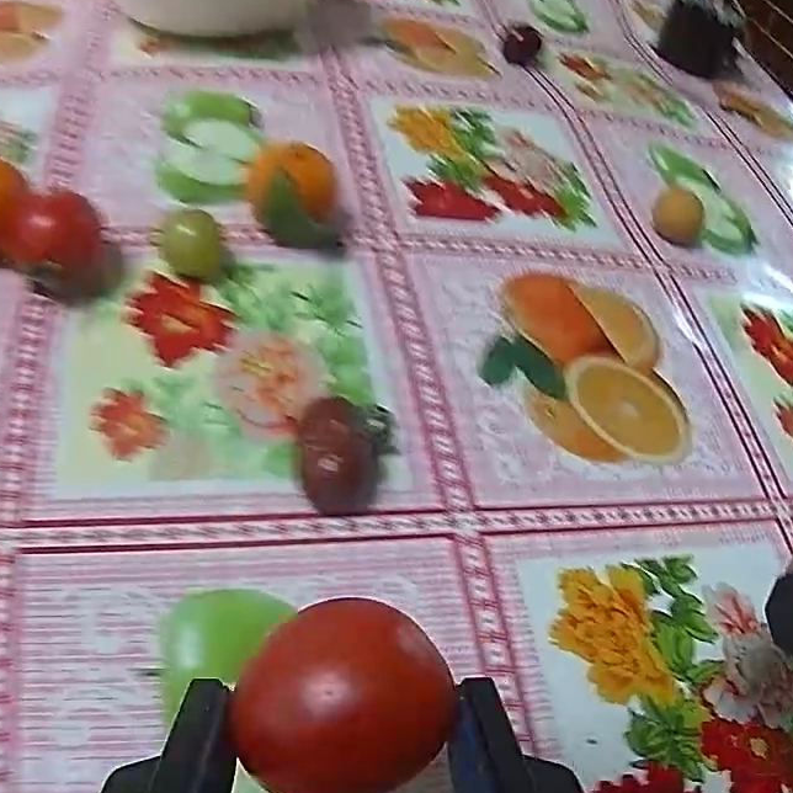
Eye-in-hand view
Input: A box must be placed so both the small green tomato seen at <191, 240> and the round red tomato seen at <341, 717> are to its left in the image. Which one should it sit just beside, the round red tomato seen at <341, 717> or the small green tomato seen at <191, 240>?
Output: the round red tomato
Input: Would the small green tomato seen at <191, 240> need a longer hook than the round red tomato seen at <341, 717> to pull it in to the camera?
Output: yes
Input: Drawing a vertical line through the small green tomato seen at <191, 240>, how many of the round red tomato seen at <341, 717> and the small green tomato seen at <191, 240> lie strictly to its right in the picture: none or one?
Output: one
